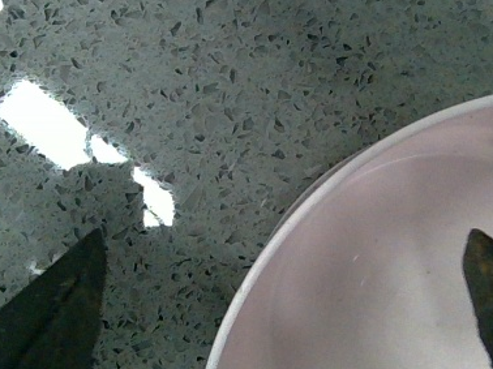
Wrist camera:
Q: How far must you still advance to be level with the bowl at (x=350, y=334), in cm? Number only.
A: 0.6
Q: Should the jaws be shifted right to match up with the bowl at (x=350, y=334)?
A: Yes
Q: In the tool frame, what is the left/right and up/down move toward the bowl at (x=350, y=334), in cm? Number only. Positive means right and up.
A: 2.0, -3.5
